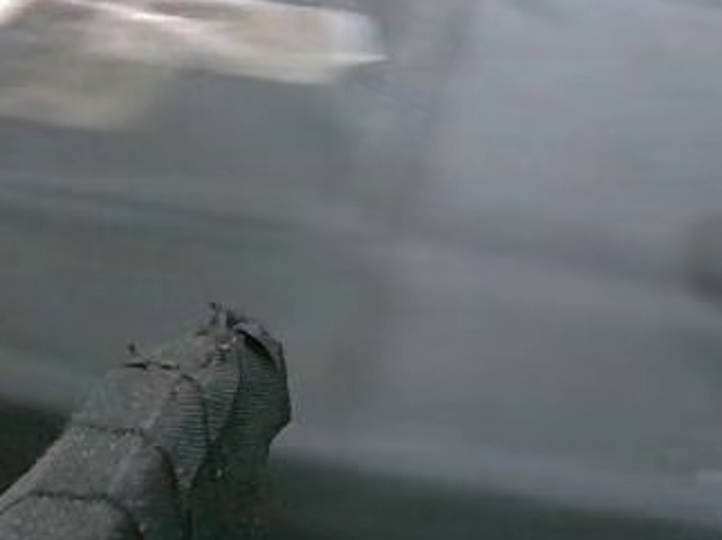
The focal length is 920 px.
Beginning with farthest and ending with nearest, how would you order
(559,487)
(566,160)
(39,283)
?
(566,160), (39,283), (559,487)

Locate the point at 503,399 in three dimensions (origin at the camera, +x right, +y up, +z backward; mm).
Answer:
(32, -30, -203)

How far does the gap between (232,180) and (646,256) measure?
120mm

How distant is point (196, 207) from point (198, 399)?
17.9cm

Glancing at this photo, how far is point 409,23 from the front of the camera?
1.160ft

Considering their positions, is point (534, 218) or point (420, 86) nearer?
point (534, 218)

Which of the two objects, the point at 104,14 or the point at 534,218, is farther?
the point at 104,14

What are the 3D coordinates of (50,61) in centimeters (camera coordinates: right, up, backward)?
(-9.9, 6.8, -31.2)

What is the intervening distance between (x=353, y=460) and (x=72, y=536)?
132 mm

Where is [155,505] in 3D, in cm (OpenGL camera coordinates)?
(-1.5, -1.8, -7.2)

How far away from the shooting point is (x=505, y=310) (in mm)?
227

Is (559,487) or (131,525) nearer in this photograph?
(131,525)

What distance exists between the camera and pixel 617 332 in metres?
0.22

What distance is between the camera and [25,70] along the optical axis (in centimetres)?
30.6

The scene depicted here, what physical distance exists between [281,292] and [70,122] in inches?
3.90

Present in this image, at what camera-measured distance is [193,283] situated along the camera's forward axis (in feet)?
0.76

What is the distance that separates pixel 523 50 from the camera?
1.125 ft

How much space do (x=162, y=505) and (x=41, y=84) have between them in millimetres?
254

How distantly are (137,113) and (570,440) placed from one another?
0.17 metres

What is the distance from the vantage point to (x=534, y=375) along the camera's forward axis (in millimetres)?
209

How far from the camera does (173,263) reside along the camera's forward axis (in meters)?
0.24

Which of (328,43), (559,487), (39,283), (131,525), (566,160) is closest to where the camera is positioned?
(131,525)

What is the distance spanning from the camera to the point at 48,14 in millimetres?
337
